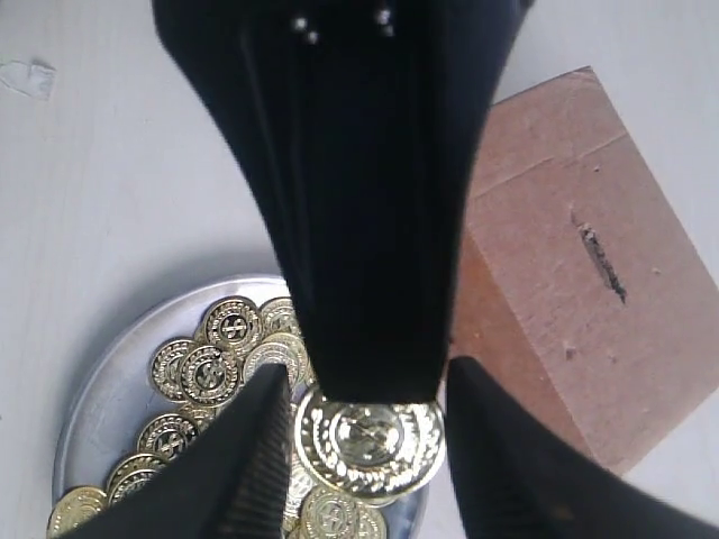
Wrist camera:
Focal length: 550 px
In the depth comparison of pixel (637, 75) and the plate at (96, 399), the closer one is the plate at (96, 399).
In the depth comparison of pixel (279, 427) and the brown box at (562, 281), the closer one is pixel (279, 427).
In the depth comparison of pixel (280, 381) and pixel (548, 309), the closer one is pixel (280, 381).
In the depth comparison of pixel (540, 456) and pixel (519, 140), the closer one is pixel (540, 456).
The distance from the camera to pixel (462, 302) comes out to 0.302 metres.
